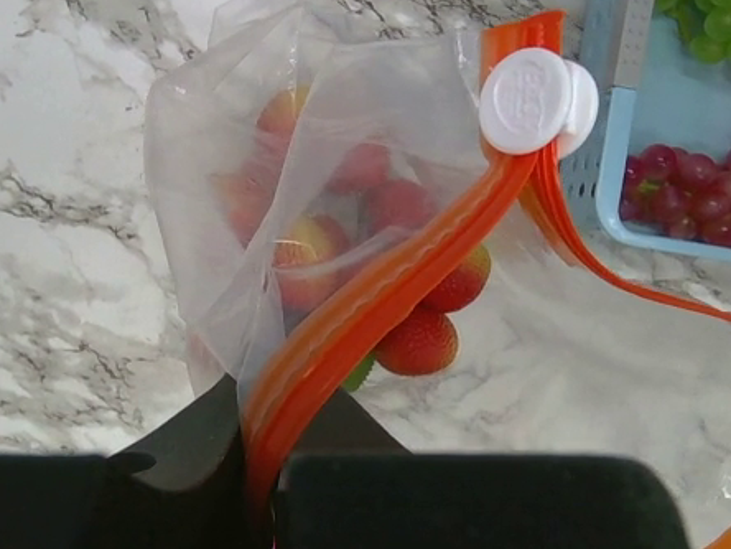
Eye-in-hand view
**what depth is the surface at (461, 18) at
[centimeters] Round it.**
35 cm, roughly.

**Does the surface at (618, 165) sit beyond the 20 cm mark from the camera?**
Yes

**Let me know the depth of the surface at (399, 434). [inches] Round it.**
Looks like 15 in.

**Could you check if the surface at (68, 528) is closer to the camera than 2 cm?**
No

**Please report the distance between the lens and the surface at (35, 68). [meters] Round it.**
Estimated at 0.33 m.

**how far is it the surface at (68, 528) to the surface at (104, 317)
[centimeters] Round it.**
Close to 34 cm.

